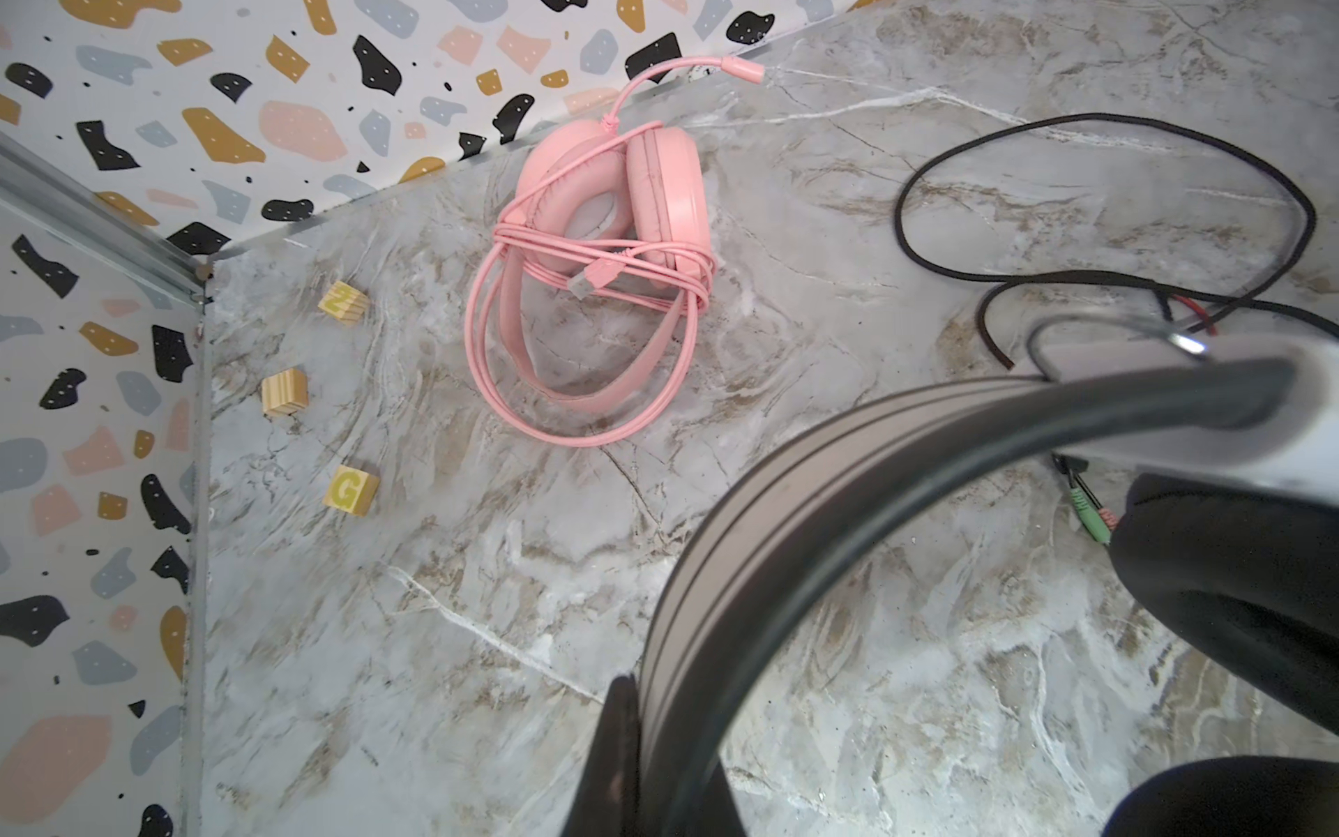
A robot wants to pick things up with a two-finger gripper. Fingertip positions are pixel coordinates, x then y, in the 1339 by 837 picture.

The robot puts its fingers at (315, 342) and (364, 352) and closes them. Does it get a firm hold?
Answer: No

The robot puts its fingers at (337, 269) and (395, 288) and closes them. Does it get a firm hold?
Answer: No

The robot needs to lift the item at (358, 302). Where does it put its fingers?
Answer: [[331, 332], [365, 282]]

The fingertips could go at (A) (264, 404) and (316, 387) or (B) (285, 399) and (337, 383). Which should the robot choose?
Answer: A

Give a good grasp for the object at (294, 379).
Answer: [[273, 442], [306, 352]]

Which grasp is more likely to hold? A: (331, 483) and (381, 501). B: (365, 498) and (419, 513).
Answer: A

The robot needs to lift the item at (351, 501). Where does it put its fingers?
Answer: [[310, 520], [403, 468]]

